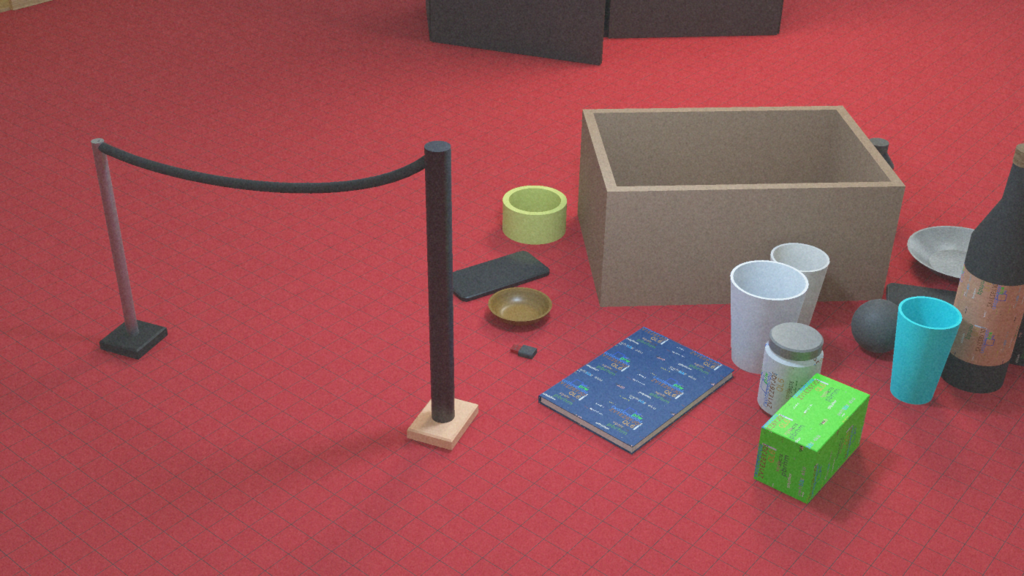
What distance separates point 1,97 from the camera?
213.1 cm

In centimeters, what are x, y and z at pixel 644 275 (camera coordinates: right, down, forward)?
(17.3, -1.6, 153.8)

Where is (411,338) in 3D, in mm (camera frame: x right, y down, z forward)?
(-127, 63, 1490)

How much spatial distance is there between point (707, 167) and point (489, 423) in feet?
1.976

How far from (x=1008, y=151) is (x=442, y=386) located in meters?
1.199

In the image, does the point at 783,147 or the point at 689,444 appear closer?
the point at 689,444

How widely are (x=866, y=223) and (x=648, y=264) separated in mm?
284

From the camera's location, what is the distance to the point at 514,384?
1.410 metres

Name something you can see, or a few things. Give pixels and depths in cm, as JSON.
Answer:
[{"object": "phone", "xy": [497, 275], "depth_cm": 160.7}]

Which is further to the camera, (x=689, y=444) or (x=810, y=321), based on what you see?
(x=810, y=321)

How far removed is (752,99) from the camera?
217.2cm

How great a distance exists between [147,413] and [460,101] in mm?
982

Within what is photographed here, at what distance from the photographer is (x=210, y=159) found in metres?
1.923

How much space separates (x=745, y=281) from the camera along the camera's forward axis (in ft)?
4.735

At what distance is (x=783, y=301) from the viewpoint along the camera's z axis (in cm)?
136.5

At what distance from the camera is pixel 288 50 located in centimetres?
235.8

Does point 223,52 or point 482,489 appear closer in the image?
point 482,489

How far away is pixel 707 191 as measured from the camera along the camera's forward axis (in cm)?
147.9
